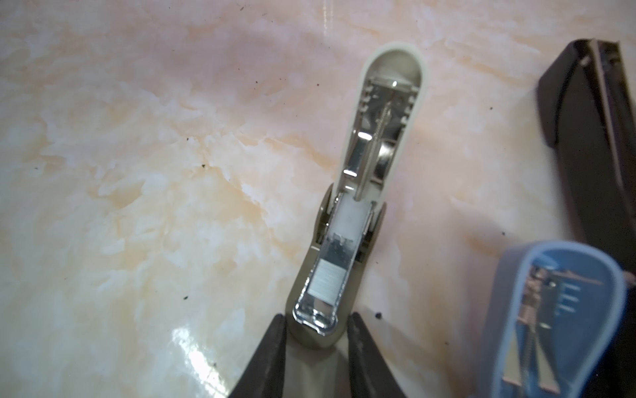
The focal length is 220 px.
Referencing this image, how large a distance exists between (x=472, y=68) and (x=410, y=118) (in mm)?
146

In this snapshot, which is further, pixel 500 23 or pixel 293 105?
pixel 500 23

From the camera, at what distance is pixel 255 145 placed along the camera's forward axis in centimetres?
14.4

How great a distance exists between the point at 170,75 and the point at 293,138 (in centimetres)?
12.2

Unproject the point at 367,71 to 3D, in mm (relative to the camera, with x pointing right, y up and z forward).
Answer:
(17, 39, 72)

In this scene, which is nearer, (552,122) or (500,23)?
(552,122)

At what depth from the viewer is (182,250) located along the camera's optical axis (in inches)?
4.58

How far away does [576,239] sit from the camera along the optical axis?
4.37 inches

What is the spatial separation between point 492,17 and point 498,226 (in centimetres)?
19.2

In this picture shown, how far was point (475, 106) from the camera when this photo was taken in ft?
0.498

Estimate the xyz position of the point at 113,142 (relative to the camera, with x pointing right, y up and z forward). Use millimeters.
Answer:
(-138, 36, 150)

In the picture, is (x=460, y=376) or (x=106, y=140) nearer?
(x=460, y=376)

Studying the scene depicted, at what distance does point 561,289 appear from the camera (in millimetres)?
68

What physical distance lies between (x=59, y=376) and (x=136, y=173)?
97mm

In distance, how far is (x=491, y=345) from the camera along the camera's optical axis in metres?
0.074

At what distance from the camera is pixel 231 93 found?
16.7 cm

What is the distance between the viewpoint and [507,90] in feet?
0.515
